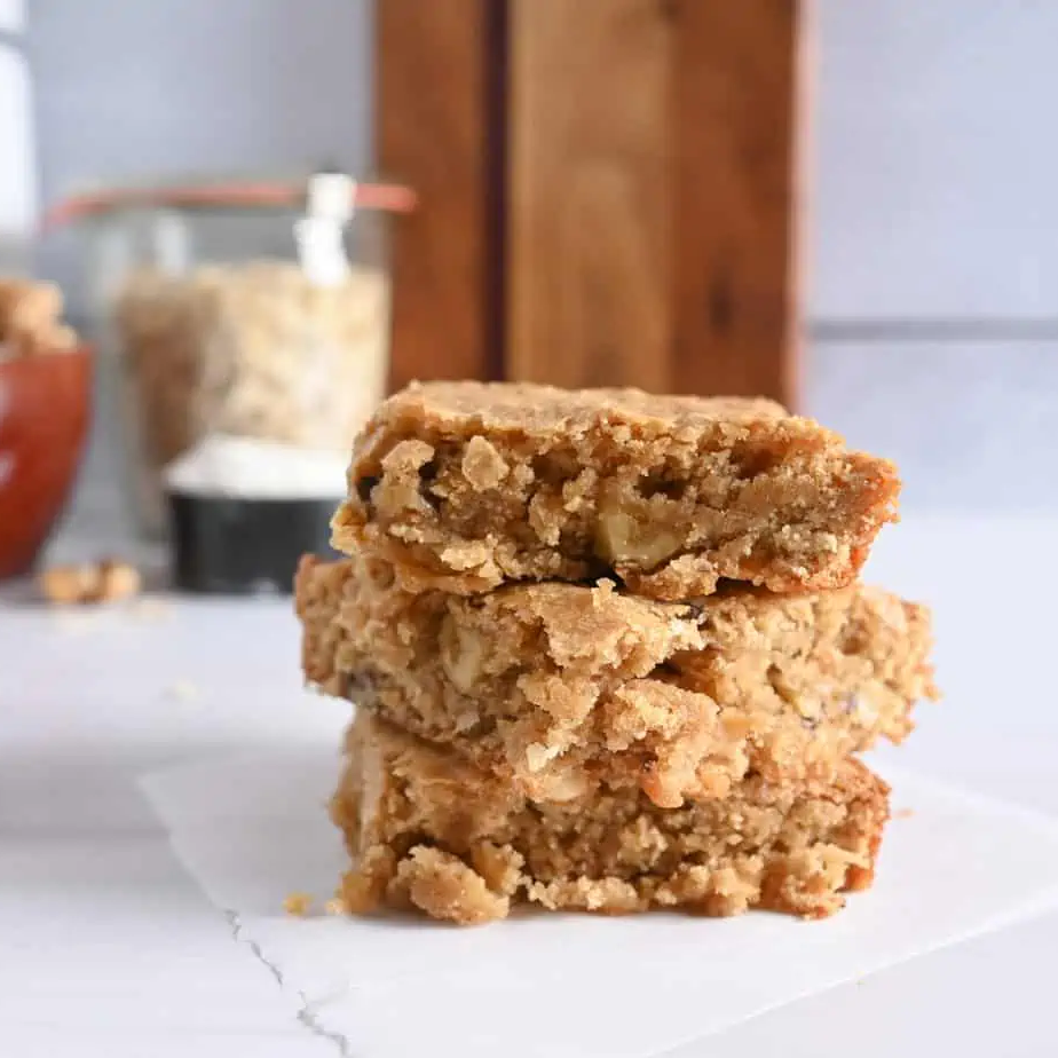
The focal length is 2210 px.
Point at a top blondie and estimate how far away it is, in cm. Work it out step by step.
Location: (609, 491)
Endpoints: (353, 482), (894, 505)
Apparent size = sqrt((894 - 353)^2 + (505 - 482)^2) = 541 px
Actual size: about 5.7 cm
Distance from the camera = focal length * actual size / apparent size = 2210 * 5.7 / 541 = 23.3 cm
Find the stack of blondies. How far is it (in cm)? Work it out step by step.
Location: (610, 653)
Endpoints: (301, 615), (933, 695)
Apparent size = sqrt((933 - 301)^2 + (695 - 615)^2) = 637 px
Actual size: about 6.8 cm
Distance from the camera = focal length * actual size / apparent size = 2210 * 6.8 / 637 = 23.6 cm
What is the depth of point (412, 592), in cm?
23.7
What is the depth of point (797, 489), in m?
0.232
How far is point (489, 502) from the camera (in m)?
0.235
